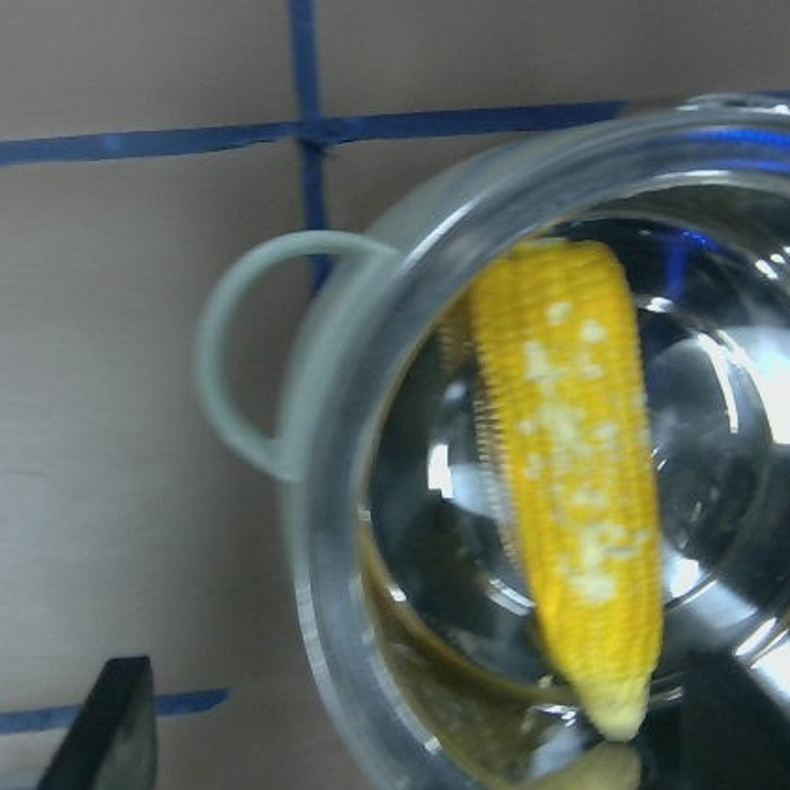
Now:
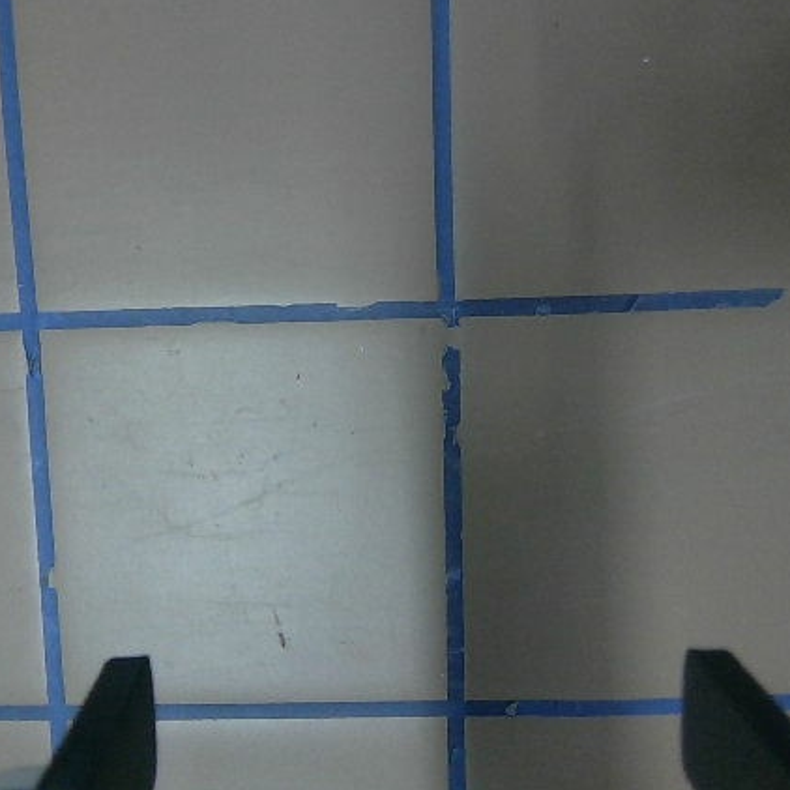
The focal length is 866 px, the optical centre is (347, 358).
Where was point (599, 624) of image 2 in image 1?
out of view
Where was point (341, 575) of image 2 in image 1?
out of view
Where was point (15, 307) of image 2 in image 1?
out of view
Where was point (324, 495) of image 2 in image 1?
out of view
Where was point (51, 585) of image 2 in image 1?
out of view
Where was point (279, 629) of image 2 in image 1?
out of view
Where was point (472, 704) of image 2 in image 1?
out of view
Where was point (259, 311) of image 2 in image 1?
out of view
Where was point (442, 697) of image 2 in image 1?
out of view
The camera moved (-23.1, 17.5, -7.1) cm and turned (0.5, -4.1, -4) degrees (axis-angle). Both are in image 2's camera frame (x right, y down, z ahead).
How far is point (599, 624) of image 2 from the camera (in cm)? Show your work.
Same point in image 1: out of view, so can't triangulate
Depth by eye ≈ 50.1 cm
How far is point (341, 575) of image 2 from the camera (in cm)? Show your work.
Same point in image 1: out of view, so can't triangulate
Depth by eye ≈ 50.2 cm
